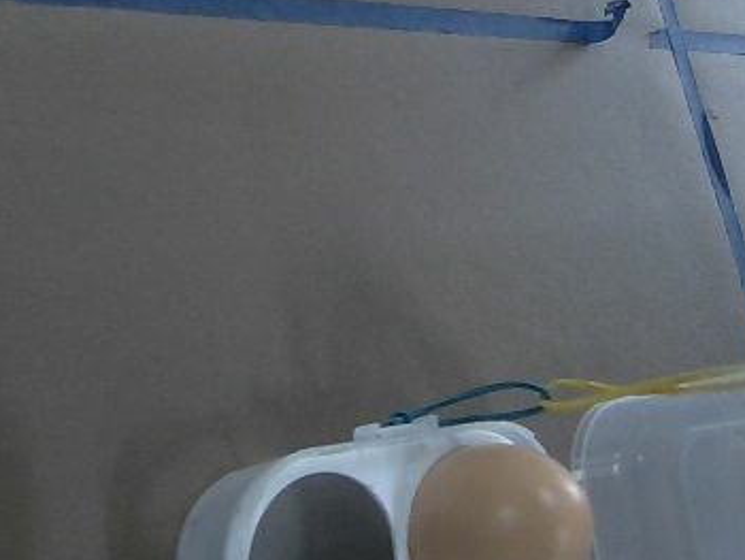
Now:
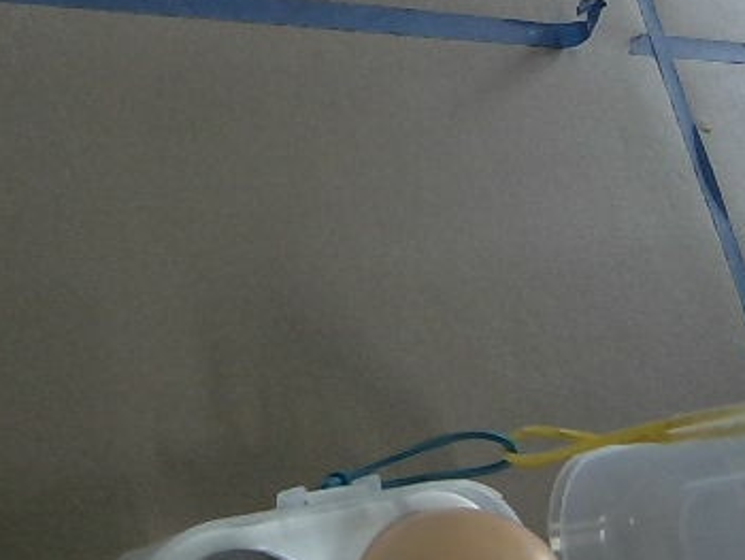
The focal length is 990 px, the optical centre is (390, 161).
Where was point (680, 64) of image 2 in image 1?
[693, 57]
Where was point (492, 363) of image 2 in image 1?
[523, 323]
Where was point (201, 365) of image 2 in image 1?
[287, 320]
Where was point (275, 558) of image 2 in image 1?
[353, 481]
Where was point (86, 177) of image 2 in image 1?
[194, 161]
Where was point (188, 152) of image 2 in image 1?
[274, 139]
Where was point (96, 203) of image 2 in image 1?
[203, 183]
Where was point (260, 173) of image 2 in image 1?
[333, 158]
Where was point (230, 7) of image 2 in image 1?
[307, 11]
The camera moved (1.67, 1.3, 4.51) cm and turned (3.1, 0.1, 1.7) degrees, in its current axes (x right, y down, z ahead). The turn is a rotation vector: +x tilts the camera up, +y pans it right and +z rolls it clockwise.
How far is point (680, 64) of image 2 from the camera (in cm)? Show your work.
Same point in image 1: (693, 57)
Lens distortion: small
With the camera's turn undone = (693, 57) rotated by (-3.1, -0.1, -1.7) degrees = (687, 102)
Shift in y = 102 - 64 = 38 px
Pixels from centre = 102 - 161 = -59 px
Depth = (focal length × move down - pixels from centre × move ahead) / shift = (990 × 1.3 - (-59) × 4.51) / 38 = (1287 - (-266.09)) / 38 = 1553.09 / 38 = 40.9 cm
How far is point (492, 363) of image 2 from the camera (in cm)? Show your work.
Same point in image 1: (523, 323)
Lens distortion: small
With the camera's turn undone = (523, 323) rotated by (-3.1, -0.1, -1.7) degrees = (528, 374)
Shift in x = 528 - 492 = 36 px
Pixels from centre = 528 - 390 = 138 px
Depth = (focal length × move right - pixels from centre × move ahead) / shift = (990 × 1.67 - 138 × 4.51) / 36 = (1653.3 - 622.38) / 36 = 1030.92 / 36 = 28.6 cm
